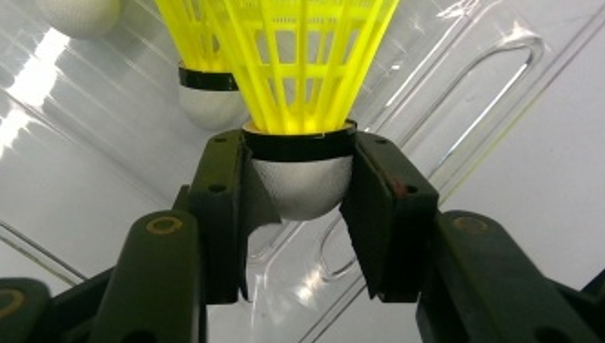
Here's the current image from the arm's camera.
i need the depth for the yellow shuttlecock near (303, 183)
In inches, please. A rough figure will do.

Approximately 3 inches

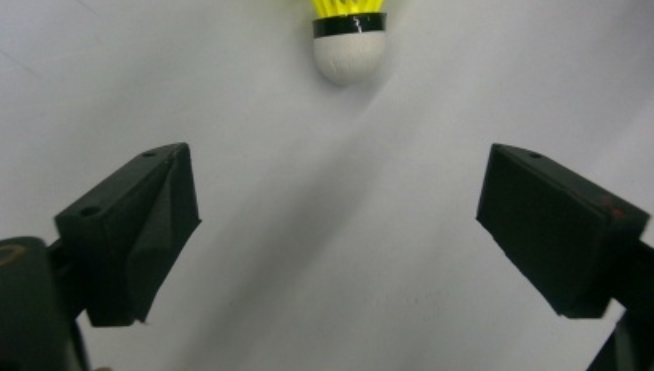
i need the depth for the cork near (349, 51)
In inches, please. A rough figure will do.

Approximately 5 inches

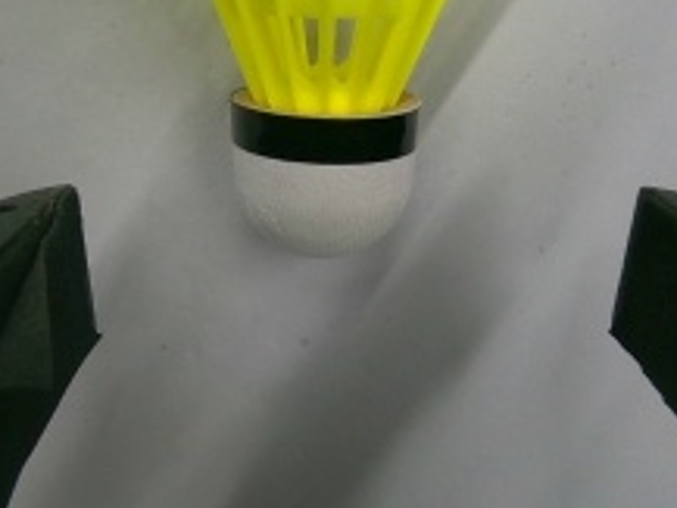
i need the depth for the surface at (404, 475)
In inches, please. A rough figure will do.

Approximately 5 inches

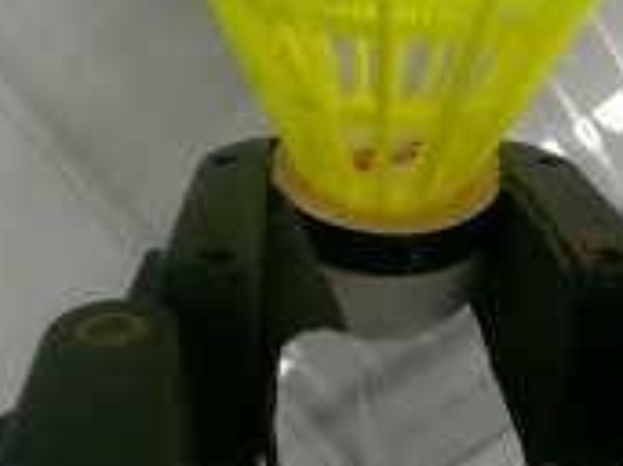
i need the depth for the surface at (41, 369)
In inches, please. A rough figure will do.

Approximately 3 inches

